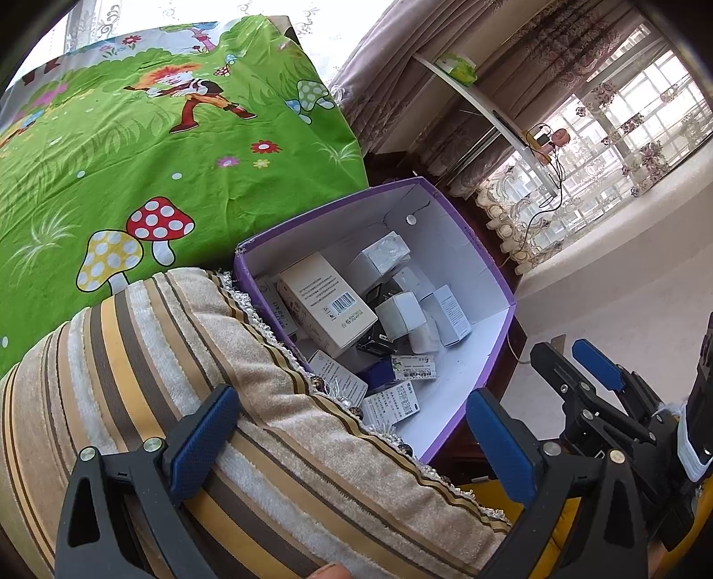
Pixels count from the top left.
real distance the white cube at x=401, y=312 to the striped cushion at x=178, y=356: 9.1 inches
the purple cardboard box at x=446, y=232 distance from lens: 15.5 inches
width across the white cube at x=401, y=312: 1.9 inches
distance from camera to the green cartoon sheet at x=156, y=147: 7.8 inches
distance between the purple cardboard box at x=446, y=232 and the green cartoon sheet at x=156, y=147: 16.0 inches
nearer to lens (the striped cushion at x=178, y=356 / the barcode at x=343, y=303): the striped cushion
